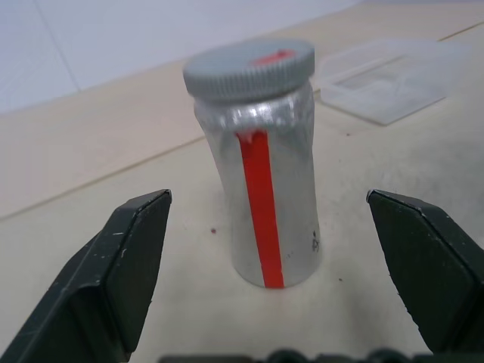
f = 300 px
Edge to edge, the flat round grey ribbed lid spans 0.7 inches.
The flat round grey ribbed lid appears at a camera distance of 3.8 inches.
